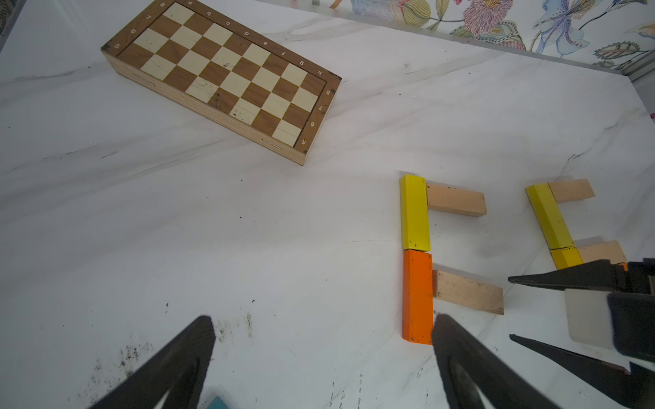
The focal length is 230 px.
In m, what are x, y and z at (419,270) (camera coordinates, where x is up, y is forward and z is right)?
(-0.075, 0.259, 0.107)

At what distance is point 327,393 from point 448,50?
521mm

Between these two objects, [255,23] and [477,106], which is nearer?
[255,23]

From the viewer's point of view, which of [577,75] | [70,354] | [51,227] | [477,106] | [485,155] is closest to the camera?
[70,354]

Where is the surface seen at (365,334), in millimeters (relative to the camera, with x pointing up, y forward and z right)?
(-132, 239, 42)

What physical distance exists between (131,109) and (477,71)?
534 millimetres

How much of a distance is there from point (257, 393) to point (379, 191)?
23.4 centimetres

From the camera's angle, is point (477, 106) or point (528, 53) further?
point (528, 53)

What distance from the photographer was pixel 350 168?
0.297 m

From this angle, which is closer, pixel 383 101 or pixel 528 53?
pixel 383 101

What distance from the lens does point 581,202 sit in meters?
0.370

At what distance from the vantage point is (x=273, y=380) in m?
0.211

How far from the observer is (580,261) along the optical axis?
1.031 feet

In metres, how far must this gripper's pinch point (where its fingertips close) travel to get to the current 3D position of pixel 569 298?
0.154

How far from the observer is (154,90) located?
0.265 m

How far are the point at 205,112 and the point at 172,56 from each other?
64 millimetres

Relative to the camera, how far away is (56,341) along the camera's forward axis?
0.614ft

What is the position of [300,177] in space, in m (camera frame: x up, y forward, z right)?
(0.025, 0.278, -0.030)

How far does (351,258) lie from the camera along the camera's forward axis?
26.1 centimetres

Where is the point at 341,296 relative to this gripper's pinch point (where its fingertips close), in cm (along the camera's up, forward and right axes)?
(-4.7, 15.1, 1.8)

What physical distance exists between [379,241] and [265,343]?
0.513ft

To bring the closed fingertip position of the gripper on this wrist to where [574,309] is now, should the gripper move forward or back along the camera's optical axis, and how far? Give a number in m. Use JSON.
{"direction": "forward", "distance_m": 0.040}

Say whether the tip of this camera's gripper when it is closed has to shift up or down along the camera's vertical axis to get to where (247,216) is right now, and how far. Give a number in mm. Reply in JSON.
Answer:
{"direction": "up", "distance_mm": 33}

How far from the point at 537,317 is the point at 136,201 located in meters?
0.482

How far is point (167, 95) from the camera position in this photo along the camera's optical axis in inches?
10.39

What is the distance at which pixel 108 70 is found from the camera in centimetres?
26.5

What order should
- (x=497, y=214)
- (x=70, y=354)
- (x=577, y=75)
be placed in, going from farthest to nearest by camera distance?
1. (x=577, y=75)
2. (x=497, y=214)
3. (x=70, y=354)
